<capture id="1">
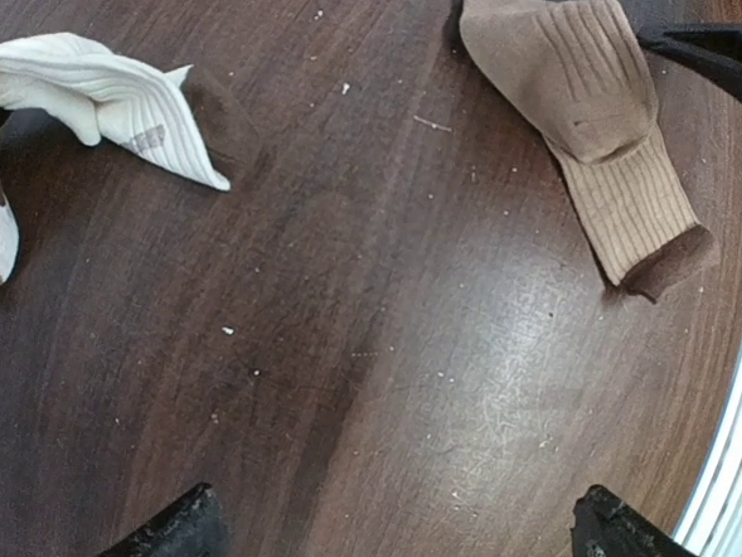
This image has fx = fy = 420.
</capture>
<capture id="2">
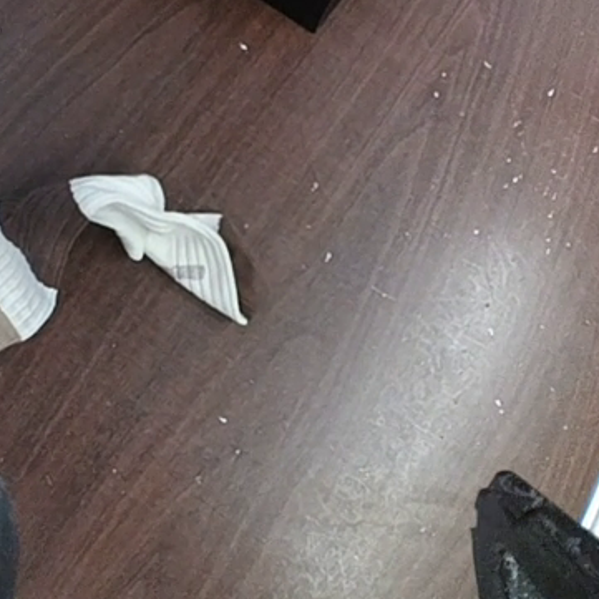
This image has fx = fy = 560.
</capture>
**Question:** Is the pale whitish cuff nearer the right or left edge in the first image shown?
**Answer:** Left

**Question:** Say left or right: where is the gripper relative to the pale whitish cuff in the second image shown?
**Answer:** Right

